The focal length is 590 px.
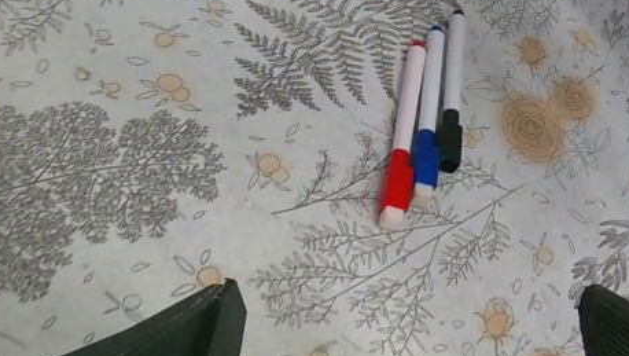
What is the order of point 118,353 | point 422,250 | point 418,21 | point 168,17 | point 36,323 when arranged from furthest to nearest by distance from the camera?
point 418,21, point 168,17, point 422,250, point 36,323, point 118,353

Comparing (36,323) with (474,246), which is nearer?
(36,323)

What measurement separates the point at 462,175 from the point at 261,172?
104 millimetres

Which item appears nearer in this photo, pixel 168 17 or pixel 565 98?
pixel 168 17

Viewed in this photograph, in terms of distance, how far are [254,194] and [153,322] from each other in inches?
6.48

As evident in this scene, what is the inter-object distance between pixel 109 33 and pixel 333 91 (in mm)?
108

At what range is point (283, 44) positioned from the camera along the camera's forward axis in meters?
0.32

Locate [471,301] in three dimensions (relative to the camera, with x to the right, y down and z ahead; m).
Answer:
(0.077, 0.060, 0.279)

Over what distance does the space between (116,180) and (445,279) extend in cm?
15.6

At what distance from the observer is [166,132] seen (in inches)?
11.26

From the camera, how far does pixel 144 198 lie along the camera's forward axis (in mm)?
271

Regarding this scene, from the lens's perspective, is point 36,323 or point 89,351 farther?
point 36,323

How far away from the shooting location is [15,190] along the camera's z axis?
0.863 ft

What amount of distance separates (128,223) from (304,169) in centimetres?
8.1

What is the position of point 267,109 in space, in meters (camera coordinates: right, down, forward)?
(-0.022, -0.033, 0.301)

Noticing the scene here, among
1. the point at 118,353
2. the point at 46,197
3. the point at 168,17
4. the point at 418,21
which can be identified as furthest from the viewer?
the point at 418,21

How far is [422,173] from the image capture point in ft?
0.94

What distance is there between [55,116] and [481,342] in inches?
8.55

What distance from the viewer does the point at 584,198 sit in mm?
317

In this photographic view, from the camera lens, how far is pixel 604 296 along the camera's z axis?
0.396ft

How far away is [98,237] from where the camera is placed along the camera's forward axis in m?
0.26

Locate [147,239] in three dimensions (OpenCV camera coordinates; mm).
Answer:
(-69, 27, 264)

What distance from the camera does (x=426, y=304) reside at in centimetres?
27.4
